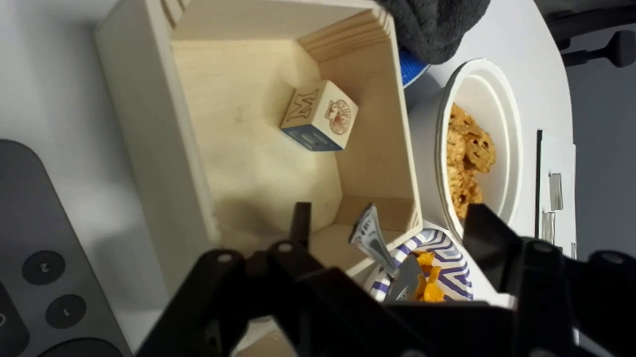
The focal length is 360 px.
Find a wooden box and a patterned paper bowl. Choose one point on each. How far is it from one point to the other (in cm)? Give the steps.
Wooden box: at (208, 60), depth ≈ 18.8 cm
Patterned paper bowl: at (431, 241), depth ≈ 27.7 cm
Gap in the image plane ≈ 17.9 cm
Depth gap = 27.7 - 18.8 = 8.9 cm
Straight-line distance = √(gap in the image plane² + depth gap²) = √(17.9² + 8.9²) = 20.0 cm
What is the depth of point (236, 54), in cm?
19.9
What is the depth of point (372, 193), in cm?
23.7
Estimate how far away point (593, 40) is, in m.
1.276
